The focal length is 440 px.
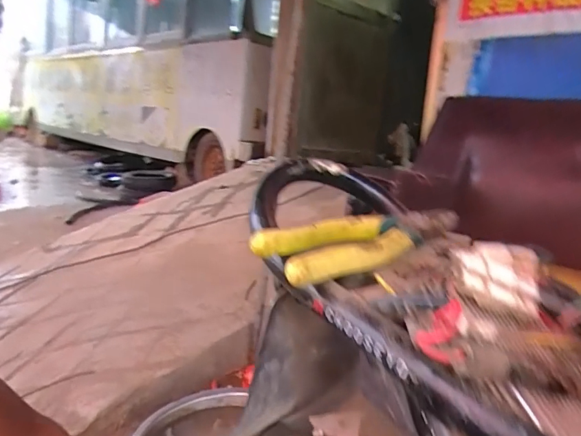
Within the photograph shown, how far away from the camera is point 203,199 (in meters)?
2.178

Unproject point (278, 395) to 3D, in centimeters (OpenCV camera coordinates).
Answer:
(-1.0, 14.5, 36.2)

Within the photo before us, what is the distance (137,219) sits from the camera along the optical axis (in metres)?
2.111

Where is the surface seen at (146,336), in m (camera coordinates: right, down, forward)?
(-0.392, 0.323, 1.213)

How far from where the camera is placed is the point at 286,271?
25.3 cm

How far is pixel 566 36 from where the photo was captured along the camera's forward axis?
1581 millimetres

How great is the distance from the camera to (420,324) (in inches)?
7.56

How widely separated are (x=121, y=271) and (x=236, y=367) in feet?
2.302

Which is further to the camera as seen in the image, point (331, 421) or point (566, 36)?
point (566, 36)

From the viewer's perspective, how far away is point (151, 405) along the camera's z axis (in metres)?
1.016

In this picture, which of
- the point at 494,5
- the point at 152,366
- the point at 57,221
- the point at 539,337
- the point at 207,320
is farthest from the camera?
the point at 57,221

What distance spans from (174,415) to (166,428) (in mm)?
27

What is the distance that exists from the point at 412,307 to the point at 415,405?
0.052m

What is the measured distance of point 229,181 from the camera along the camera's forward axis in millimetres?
2495

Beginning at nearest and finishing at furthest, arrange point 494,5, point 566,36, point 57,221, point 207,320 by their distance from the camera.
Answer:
point 207,320 < point 566,36 < point 494,5 < point 57,221

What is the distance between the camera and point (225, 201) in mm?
2106

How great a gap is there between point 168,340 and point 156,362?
0.296 ft

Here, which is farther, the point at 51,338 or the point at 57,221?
the point at 57,221

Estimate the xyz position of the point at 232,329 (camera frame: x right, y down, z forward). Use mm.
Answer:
(-159, 305, 1220)

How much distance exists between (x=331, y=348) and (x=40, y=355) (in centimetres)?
111.5

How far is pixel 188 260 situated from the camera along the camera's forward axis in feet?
5.485

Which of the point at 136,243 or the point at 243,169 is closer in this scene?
the point at 136,243

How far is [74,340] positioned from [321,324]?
1132 millimetres
